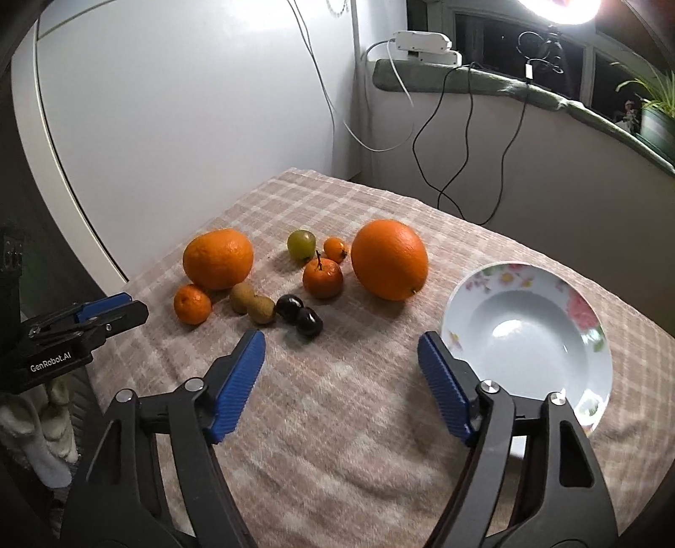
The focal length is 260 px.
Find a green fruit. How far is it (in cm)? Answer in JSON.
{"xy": [301, 242], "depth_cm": 27.0}
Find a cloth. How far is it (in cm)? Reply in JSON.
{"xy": [341, 452], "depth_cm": 14.4}
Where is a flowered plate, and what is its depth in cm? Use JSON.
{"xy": [517, 322], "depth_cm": 19.4}
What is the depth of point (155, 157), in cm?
26.8
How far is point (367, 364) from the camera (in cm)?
19.4
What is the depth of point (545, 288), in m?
0.194
